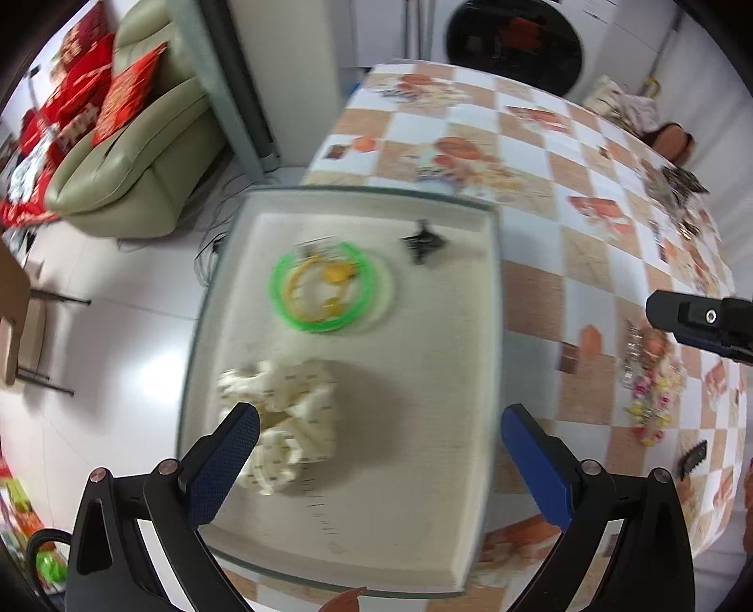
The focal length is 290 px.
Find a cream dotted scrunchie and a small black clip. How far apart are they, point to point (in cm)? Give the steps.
Cream dotted scrunchie: at (292, 395), depth ≈ 16.6 cm
Small black clip: at (422, 241), depth ≈ 21.9 cm
Gap in the image plane ≈ 13.7 cm
Depth gap = 21.9 − 16.6 = 5.3 cm
Total distance = √(gap in the image plane² + depth gap²) = √(13.7² + 5.3²) = 14.7 cm
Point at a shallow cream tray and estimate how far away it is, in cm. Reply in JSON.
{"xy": [479, 358], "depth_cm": 20.8}
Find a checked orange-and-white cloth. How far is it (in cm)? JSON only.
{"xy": [531, 154], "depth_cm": 28.1}
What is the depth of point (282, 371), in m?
0.165
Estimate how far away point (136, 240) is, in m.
0.951
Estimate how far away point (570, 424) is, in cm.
19.3
